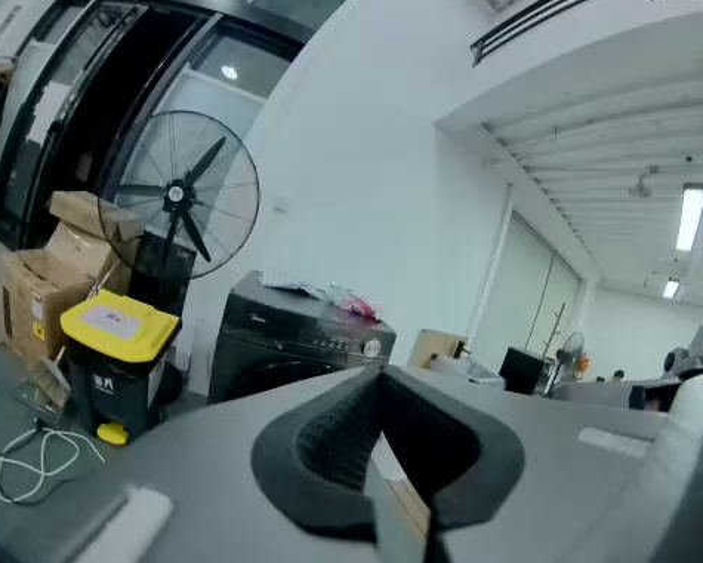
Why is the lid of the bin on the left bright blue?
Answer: The bin's lid is yellow, not blue.
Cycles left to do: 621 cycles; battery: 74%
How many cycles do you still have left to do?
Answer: 621 cycles
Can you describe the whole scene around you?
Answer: I'm in a bright room with white walls and a high ceiling, and my gripper is in the foreground over a grey surface. Cardboard boxes, a bin and a large fan stand on the left, with a black front-loading machine against the wall near the middle. On the right, the room continues under ceiling lights, with more items in the background.
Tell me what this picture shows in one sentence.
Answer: It shows an indoor room with white walls, seen past dark gripper fingers, with household items and boxes standing along the wall.
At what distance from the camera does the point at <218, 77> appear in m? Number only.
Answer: 1.19
